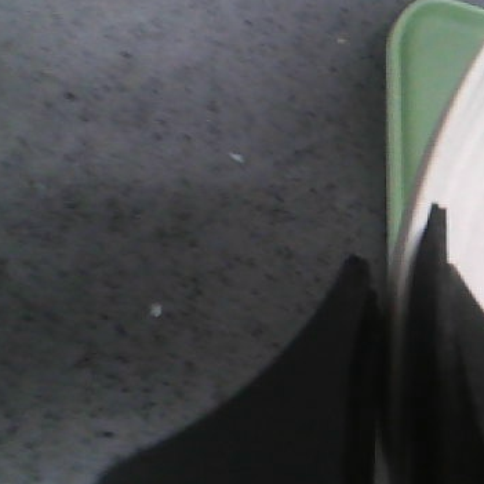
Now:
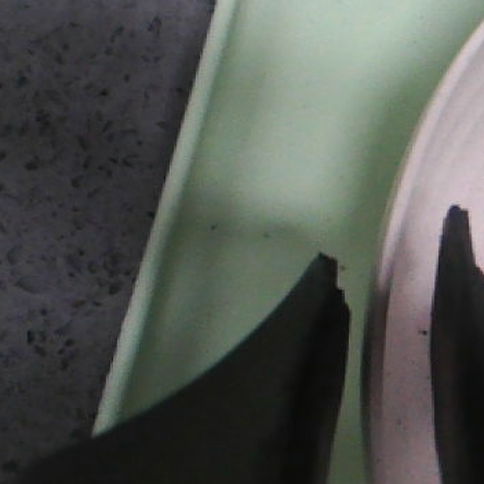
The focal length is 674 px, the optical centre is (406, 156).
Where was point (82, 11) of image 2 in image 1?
[328, 243]
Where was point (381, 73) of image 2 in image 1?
hidden
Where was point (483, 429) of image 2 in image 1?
on the gripper
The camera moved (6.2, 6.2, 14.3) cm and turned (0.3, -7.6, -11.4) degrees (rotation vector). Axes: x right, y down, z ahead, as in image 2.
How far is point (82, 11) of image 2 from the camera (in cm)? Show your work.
In image 1: (328, 243)
Lens distortion: small
Without the rotation = (328, 243) rotated by (-0.3, 7.6, 11.4) degrees = (401, 238)
Disparity in x = 401 - 82 = 319 px
Pixels from centre = 401 - 406 = -5 px
Depth = (focal length * move right - pixels from centre * move ahead) / disparity = (674 * 6.2 - (-5) * 14.3) / 319 = (4178.8 - (-71.5)) / 319 = 4250.3 / 319 = 13.3 cm
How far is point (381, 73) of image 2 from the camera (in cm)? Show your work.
In image 1: hidden, so can't triangulate
Depth by eye: about 16.4 cm
